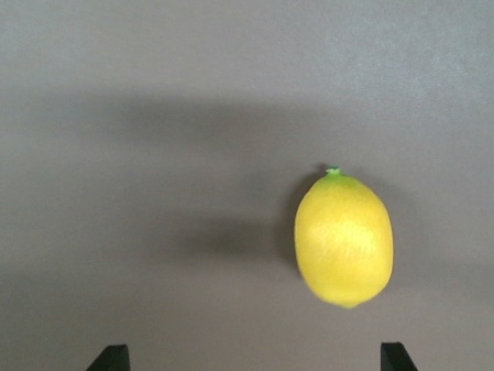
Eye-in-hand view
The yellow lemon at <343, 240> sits 8.8cm from the gripper's fingertips.
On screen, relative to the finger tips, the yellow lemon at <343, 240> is higher.
